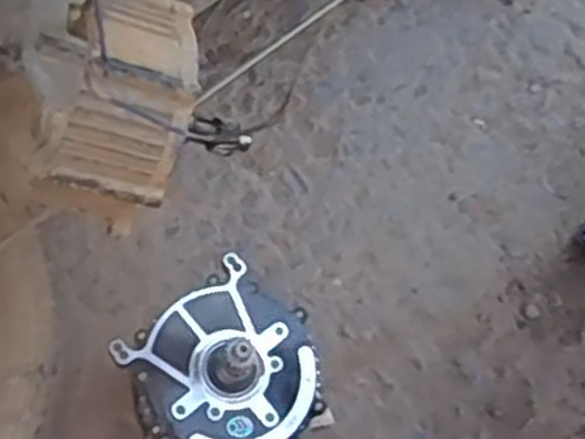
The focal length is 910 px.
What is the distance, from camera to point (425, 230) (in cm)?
84.3

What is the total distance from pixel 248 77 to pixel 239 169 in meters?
0.091

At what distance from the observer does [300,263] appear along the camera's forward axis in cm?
81.0

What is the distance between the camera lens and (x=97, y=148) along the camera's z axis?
1.619ft

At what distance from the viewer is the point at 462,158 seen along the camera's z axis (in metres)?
0.875

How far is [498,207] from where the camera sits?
866mm

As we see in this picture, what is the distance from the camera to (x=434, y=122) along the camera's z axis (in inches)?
34.80

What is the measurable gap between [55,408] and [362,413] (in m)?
0.257

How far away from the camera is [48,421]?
25.96 inches

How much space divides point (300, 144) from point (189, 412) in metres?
0.318

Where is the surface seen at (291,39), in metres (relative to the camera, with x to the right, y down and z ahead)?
(-0.004, -0.171, 0.889)

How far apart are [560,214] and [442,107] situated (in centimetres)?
14.4

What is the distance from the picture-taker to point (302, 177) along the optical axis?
841 mm

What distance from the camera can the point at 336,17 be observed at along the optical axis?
2.983 feet

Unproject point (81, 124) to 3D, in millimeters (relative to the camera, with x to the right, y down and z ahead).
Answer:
(-114, -51, 483)

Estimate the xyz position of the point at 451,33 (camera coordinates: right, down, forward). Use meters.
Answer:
(0.147, -0.178, 0.924)
